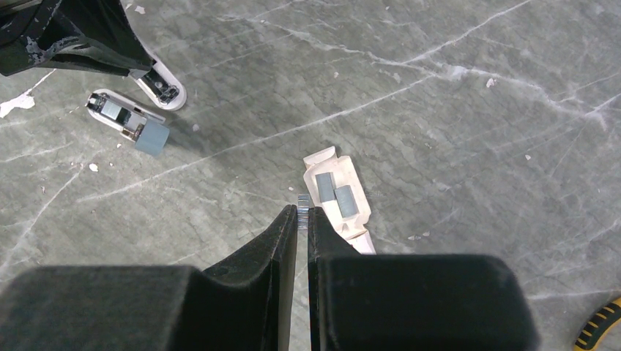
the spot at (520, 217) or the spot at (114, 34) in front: spot at (114, 34)
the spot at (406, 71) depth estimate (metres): 0.283
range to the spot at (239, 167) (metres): 0.279
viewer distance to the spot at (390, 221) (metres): 0.286
